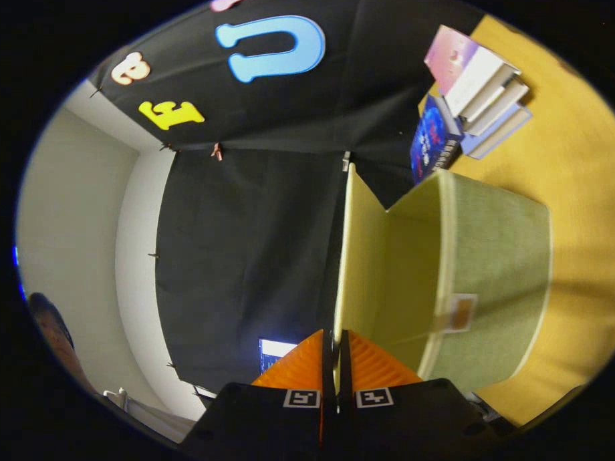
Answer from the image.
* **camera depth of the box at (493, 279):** 14.1 cm
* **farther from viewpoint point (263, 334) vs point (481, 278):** Point (263, 334)
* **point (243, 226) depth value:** 105.0 cm
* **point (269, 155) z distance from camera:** 103.8 cm
